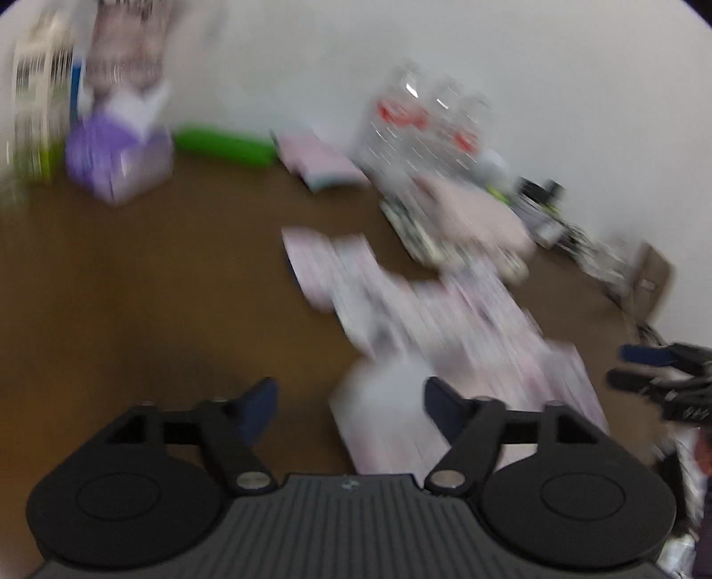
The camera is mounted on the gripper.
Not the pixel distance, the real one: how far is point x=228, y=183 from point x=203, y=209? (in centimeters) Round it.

7 centimetres

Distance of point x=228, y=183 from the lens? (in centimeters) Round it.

39 centimetres

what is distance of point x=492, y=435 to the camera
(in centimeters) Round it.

8 centimetres

